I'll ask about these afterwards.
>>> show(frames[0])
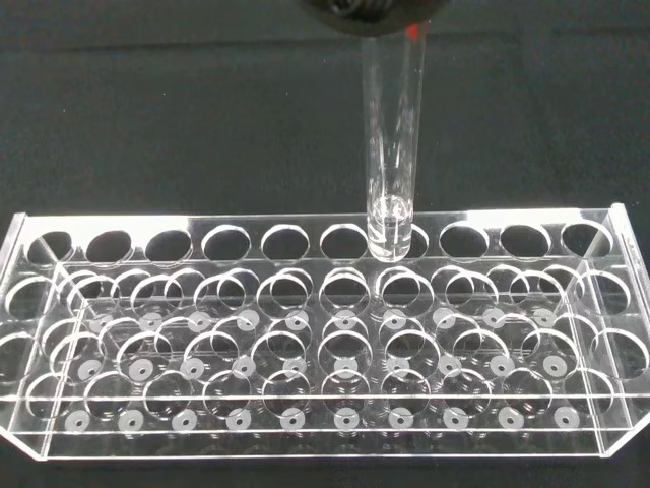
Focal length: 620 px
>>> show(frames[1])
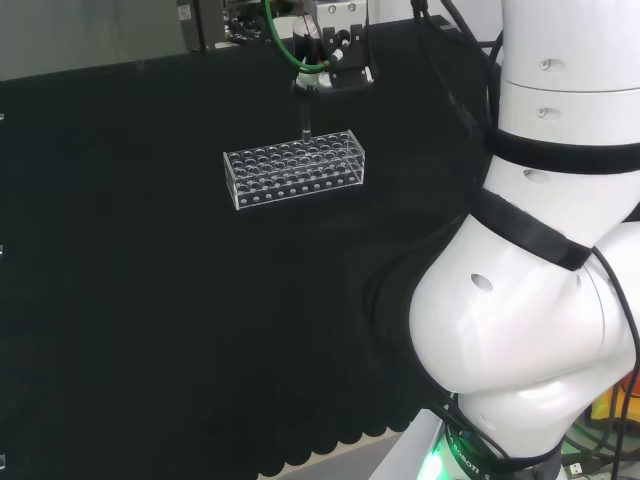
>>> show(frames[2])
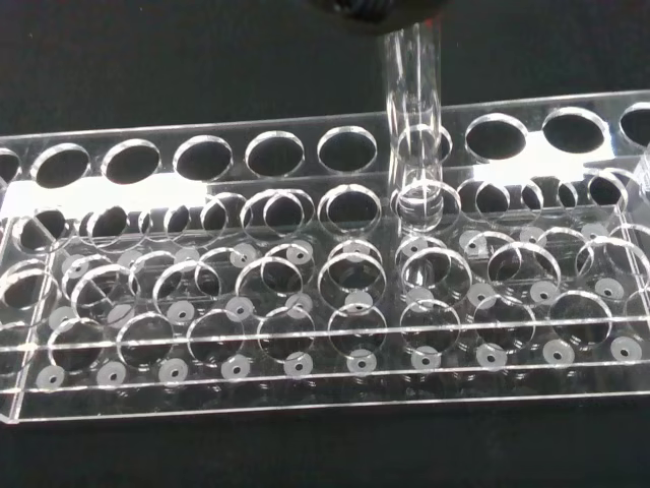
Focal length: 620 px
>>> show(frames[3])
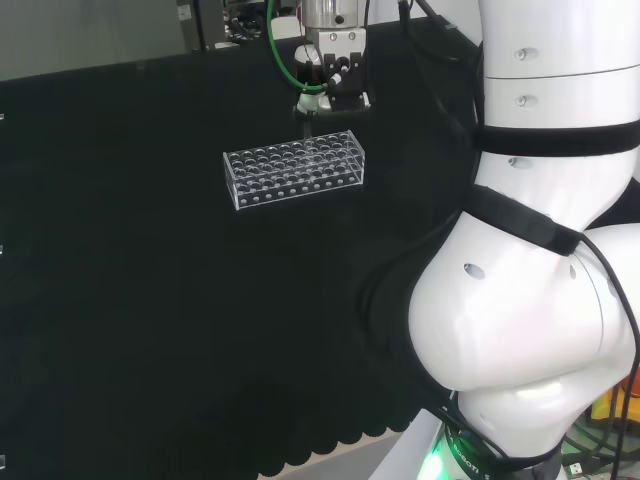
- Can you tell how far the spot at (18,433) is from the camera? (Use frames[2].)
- 0.236 m.
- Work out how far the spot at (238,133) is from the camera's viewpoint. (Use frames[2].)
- About 0.216 m from the camera.
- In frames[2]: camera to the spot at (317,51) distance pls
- Estimated at 0.328 m.
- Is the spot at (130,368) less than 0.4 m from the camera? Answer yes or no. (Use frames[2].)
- Yes
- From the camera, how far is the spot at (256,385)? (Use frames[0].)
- Estimated at 0.277 m.
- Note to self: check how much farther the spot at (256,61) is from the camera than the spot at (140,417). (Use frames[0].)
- That's about 0.146 m.
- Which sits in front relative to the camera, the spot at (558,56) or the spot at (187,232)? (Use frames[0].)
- Looks like the spot at (187,232).
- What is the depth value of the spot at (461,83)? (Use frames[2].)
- Looks like 0.307 m.
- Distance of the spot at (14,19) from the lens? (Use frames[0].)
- About 0.462 m.
